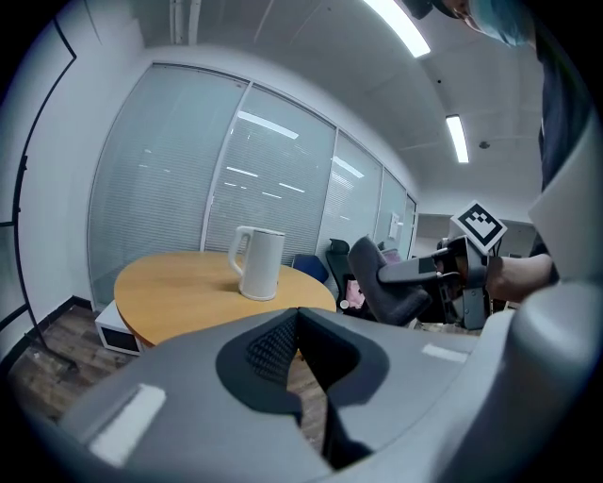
Length of the straight line joining point (294, 170) and the kettle at (259, 263)? Answer: approximately 1.10 metres
Which one's nearer, point (383, 216) or the kettle at (259, 263)? Answer: the kettle at (259, 263)
If I'm looking through this camera, how far away is point (292, 185)? Answer: approximately 1.29 metres
Estimate the distance between the camera and point (403, 250). Answer: approximately 2.96 metres
How far off is point (356, 134) from whoever took this picture? Answer: approximately 1.63 metres
